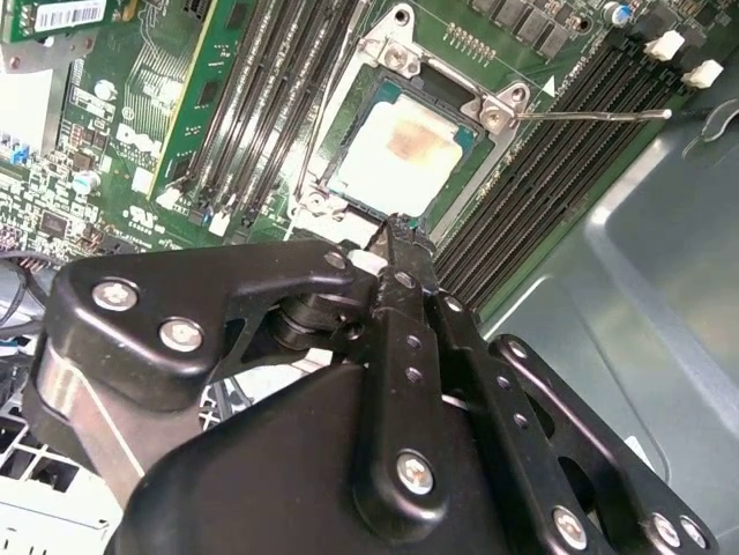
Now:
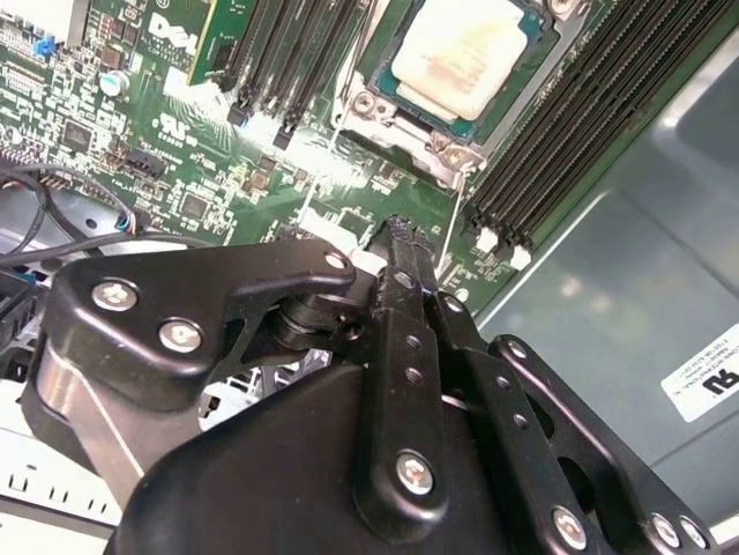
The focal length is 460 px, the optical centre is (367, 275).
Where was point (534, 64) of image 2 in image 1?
[472, 166]
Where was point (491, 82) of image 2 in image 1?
[432, 185]
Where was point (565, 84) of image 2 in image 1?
[501, 185]
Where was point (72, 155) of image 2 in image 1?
[49, 240]
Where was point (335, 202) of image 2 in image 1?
hidden
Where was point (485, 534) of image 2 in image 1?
on the gripper
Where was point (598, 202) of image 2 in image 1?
[539, 285]
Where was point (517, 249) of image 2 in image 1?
hidden
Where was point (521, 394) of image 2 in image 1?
on the gripper
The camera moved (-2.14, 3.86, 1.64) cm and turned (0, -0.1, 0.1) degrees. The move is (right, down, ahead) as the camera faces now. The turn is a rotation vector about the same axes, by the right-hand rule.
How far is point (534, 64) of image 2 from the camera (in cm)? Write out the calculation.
Match in image 1: (472, 166)
Lens distortion: small
With the camera's turn undone = (472, 166) rotated by (0, 0.1, -0.1) degrees = (473, 166)
Shift in y = 166 - 64 = 102 px
Pixels from centre = 166 - 275 = -109 px
Depth = (focal length · move down - pixels from centre · move ahead) / shift = (460 · 3.86 - (-109) · 1.64) / 102 = (1775.6 - (-178.76)) / 102 = 1954.36 / 102 = 19.2 cm
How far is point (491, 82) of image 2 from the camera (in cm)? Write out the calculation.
Match in image 1: (432, 185)
Lens distortion: small
With the camera's turn undone = (432, 185) rotated by (0, 0.1, -0.1) degrees = (433, 185)
Shift in y = 185 - 82 = 103 px
Pixels from centre = 185 - 275 = -90 px
Depth = (focal length · move down - pixels from centre · move ahead) / shift = (460 · 3.86 - (-90) · 1.64) / 103 = (1775.6 - (-147.6)) / 103 = 1923.2 / 103 = 18.7 cm
